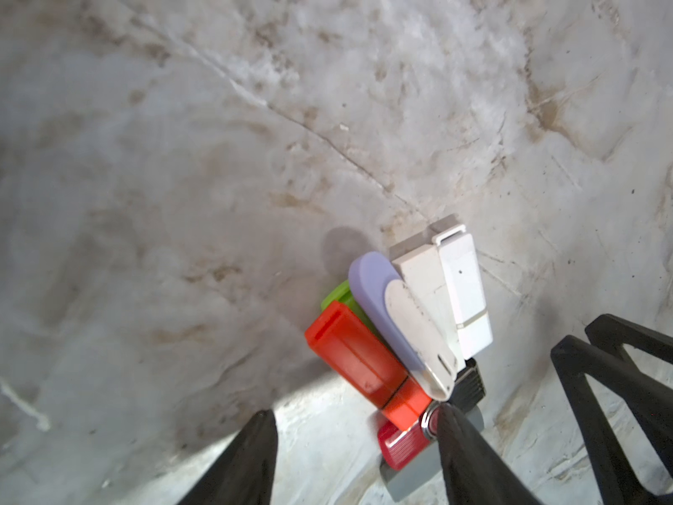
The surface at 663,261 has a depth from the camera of 0.173m.
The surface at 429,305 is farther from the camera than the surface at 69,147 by 0.031m.
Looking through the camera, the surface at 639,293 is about 0.169m away.
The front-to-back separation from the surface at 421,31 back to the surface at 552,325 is 0.047m.
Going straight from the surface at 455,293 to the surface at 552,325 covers 0.082m.
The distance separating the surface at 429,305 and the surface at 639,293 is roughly 0.176m.
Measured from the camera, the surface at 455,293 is 0.107m away.
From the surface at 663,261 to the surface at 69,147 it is 0.303m.
